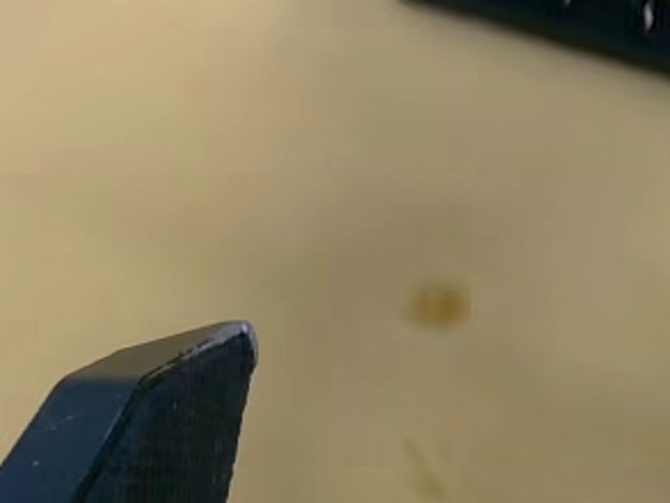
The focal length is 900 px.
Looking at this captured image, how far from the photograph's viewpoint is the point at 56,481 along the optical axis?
6.8 centimetres

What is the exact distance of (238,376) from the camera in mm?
100

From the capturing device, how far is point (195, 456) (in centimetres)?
8.7

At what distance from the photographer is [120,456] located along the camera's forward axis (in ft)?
0.233

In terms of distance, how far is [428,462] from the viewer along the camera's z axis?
0.148 metres

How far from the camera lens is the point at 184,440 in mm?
84

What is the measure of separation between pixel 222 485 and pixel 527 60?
0.131 meters

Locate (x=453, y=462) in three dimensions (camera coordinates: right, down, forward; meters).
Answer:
(0.020, 0.035, 0.148)

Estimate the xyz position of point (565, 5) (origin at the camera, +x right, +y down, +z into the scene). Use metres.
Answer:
(0.048, -0.051, 0.184)

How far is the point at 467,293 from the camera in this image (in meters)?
0.166

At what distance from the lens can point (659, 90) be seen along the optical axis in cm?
18.8

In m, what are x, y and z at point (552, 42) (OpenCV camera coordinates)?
(0.048, -0.047, 0.197)

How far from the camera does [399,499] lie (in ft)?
0.474
